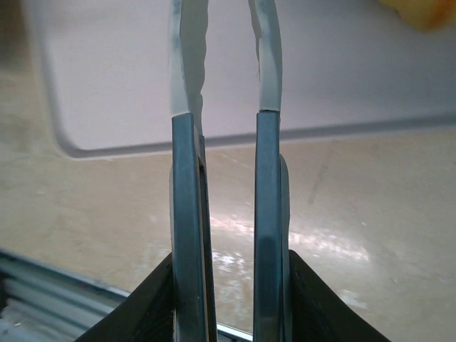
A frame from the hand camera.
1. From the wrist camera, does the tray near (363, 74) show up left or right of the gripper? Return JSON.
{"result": "right"}
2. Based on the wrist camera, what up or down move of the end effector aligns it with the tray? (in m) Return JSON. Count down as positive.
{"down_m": -0.045}
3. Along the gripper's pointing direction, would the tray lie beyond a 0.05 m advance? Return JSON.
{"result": true}
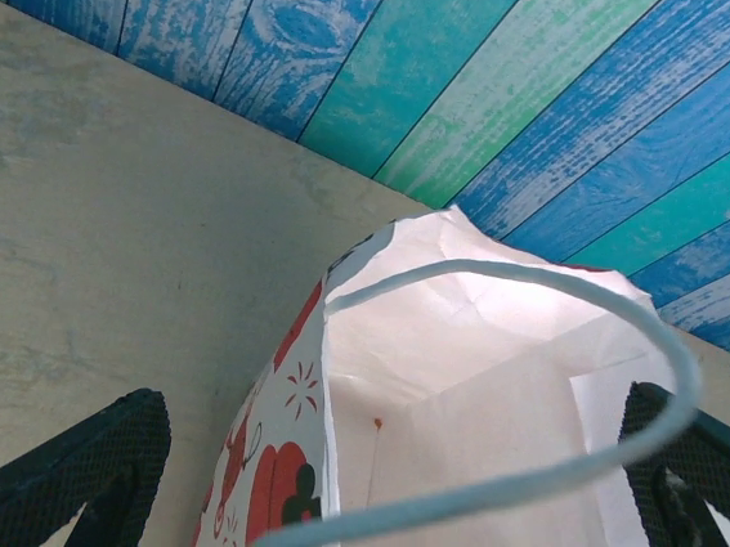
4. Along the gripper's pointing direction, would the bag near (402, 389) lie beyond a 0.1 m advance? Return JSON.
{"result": true}
